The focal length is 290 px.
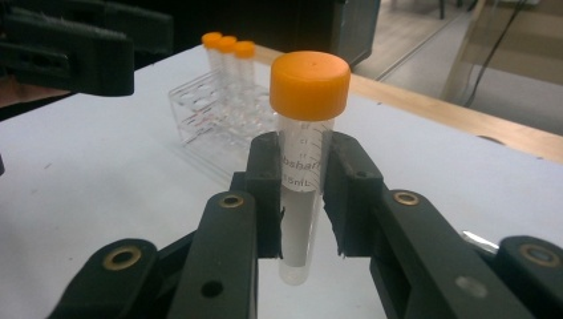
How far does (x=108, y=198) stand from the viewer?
0.986ft

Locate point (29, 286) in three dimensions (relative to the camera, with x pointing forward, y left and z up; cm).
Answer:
(23.3, 20.4, -10.3)

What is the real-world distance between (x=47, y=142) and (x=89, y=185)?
120 millimetres

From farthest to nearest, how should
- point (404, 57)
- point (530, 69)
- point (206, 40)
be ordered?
point (404, 57), point (530, 69), point (206, 40)

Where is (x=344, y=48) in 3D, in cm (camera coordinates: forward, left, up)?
(169.4, -37.2, 65.1)

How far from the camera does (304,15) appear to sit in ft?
4.586

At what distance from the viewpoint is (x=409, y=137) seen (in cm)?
37.0

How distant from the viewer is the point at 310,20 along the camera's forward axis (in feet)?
4.661

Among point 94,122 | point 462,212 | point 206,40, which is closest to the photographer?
point 462,212

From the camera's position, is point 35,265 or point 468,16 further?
point 468,16

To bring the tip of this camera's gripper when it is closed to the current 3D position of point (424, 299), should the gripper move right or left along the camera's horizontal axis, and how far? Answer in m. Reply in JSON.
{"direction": "right", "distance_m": 0.016}

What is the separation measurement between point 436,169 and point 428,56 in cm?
230.4

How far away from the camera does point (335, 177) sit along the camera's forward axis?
0.269 feet

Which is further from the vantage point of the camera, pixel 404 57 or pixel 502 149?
pixel 404 57

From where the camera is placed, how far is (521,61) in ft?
3.937

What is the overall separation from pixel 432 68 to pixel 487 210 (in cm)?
213.5

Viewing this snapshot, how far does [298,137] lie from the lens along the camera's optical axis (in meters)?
0.073

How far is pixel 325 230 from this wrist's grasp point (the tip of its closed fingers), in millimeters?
172

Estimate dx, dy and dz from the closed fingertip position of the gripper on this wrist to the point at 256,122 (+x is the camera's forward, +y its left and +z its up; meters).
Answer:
(0.167, 0.032, 0.042)

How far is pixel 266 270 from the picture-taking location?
24.1cm

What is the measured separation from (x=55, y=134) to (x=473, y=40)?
1545 millimetres

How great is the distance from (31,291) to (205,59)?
1.481 feet

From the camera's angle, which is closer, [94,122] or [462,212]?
[462,212]

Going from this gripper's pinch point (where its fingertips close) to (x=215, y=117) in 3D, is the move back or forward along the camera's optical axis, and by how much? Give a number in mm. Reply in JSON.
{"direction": "forward", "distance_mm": 178}

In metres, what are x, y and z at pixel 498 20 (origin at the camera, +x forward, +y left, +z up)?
(1.176, -0.892, 0.569)

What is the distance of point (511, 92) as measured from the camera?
1.798 m

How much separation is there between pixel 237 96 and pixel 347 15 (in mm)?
1478
